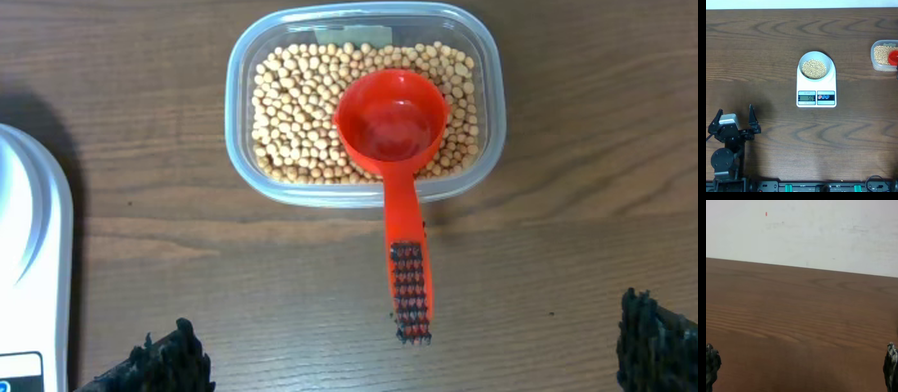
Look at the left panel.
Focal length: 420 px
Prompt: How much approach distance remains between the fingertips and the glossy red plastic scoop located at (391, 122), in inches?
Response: 7.6 inches

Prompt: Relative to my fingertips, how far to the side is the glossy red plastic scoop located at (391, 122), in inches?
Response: 0.2 inches left

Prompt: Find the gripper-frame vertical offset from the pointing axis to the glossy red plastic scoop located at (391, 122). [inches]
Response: 0.2 inches up

